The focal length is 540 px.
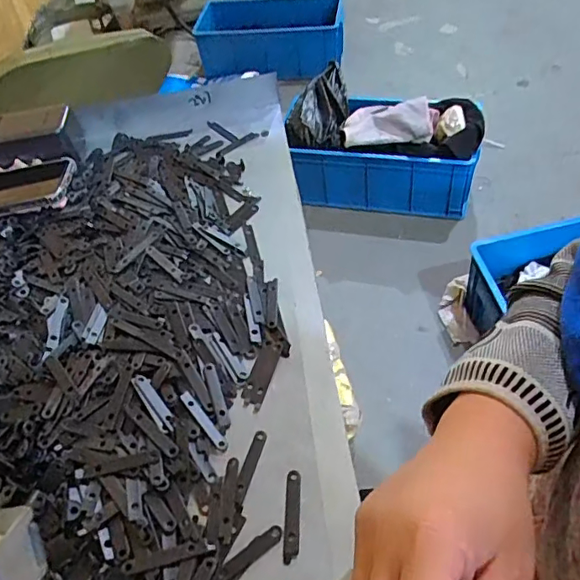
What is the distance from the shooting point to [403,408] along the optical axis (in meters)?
1.263

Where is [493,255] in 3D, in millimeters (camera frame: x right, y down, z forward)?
(487, -82, 1284)

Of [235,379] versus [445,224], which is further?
[445,224]

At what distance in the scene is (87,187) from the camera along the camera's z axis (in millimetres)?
555

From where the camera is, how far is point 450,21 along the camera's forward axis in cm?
218.8

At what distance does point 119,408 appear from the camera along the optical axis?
37.7cm

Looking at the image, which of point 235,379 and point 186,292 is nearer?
point 235,379

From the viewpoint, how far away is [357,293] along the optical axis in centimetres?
141.9

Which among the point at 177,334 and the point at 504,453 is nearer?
the point at 504,453

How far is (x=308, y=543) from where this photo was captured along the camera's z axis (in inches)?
12.53

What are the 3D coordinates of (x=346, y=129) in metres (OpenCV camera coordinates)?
(0.166, -0.472, 1.569)

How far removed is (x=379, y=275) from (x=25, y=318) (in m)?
1.420

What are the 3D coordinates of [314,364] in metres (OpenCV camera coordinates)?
(0.018, 0.055, 0.397)

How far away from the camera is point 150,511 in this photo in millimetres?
332

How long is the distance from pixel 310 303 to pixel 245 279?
0.212ft

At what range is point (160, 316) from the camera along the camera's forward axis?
0.432 meters

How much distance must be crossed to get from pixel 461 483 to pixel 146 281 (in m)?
0.309

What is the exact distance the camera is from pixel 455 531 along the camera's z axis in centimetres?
22.7

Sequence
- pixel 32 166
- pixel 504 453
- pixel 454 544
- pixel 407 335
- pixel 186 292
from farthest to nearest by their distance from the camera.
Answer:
pixel 407 335 > pixel 32 166 > pixel 186 292 > pixel 504 453 > pixel 454 544

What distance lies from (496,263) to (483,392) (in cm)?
107.9

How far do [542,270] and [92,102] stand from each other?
1.295m

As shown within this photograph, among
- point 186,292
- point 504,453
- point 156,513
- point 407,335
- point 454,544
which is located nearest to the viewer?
point 454,544

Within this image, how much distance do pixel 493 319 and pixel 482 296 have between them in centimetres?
6.4
